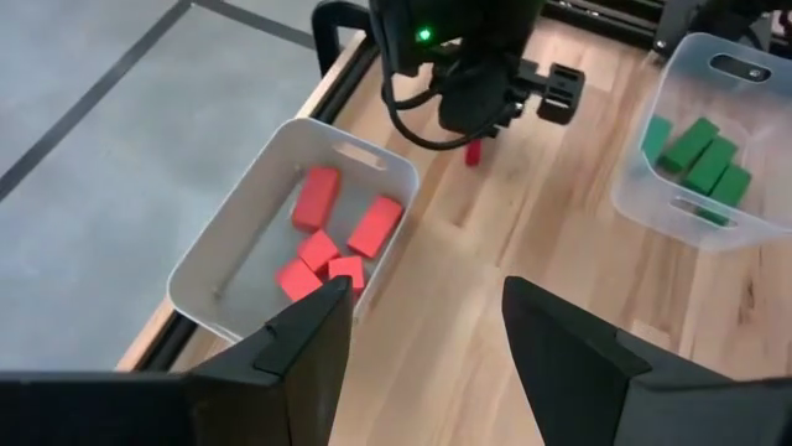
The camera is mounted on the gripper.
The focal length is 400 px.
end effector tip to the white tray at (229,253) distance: 30.2cm
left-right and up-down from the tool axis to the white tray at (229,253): left by 16.5cm; down by 9.1cm
